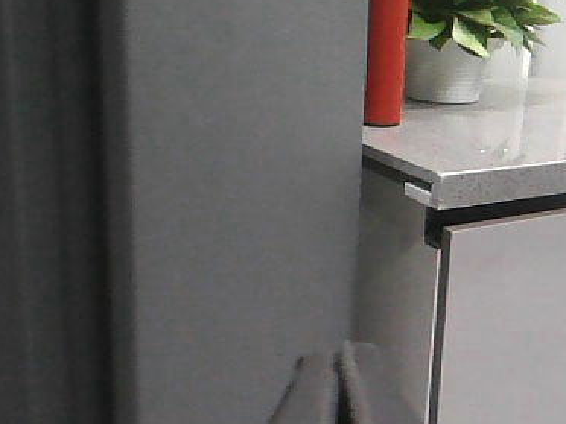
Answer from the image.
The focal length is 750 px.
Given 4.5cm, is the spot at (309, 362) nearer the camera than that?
no
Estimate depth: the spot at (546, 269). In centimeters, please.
It's 100.7cm away.
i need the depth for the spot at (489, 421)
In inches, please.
It's about 41.3in away.
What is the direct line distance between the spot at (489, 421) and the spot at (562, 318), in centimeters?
Best guess: 17.9cm.
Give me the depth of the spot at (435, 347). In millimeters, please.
About 974mm from the camera.
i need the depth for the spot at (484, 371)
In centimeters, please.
Around 102.1cm.
